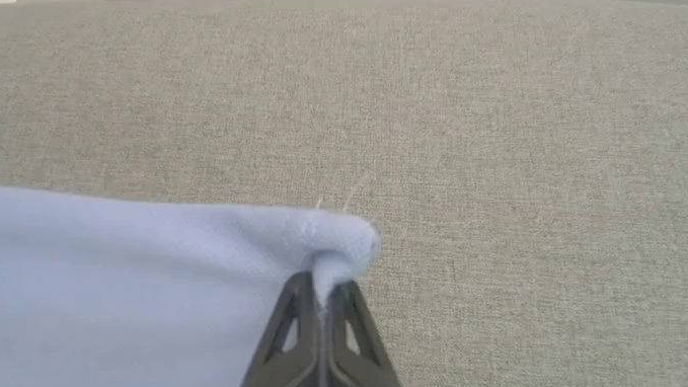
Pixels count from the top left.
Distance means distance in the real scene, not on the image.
The distance separating the spot at pixel (43, 128) and the spot at pixel (98, 72) is roughly 4 centimeters.
The spot at pixel (518, 28) has a depth from the camera of 29 centimeters.
Checking the spot at pixel (43, 128) against the spot at pixel (486, 320), the one with less depth is the spot at pixel (486, 320).
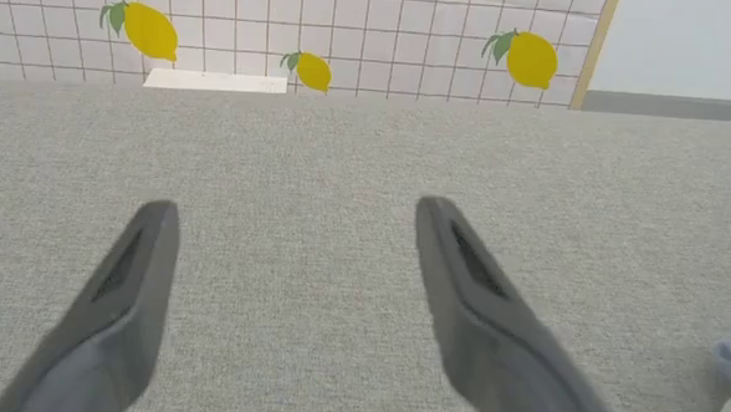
The distance separating the spot at pixel (148, 13) and the spot at pixel (22, 25) is roughly 20 centimeters.
The spot at pixel (22, 25) has a depth from the camera of 85 centimeters.
Checking the spot at pixel (716, 41) against the spot at pixel (644, 393), the one with less depth is the spot at pixel (644, 393).
